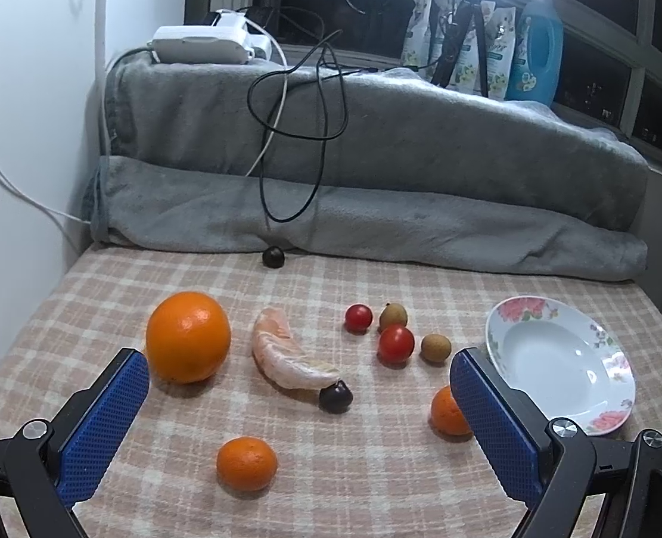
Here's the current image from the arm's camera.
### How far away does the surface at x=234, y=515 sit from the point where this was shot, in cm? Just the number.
18.1

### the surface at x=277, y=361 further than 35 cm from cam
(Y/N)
N.

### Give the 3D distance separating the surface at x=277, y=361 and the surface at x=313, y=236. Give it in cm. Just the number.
18.4

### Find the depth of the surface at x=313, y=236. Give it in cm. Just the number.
41.3

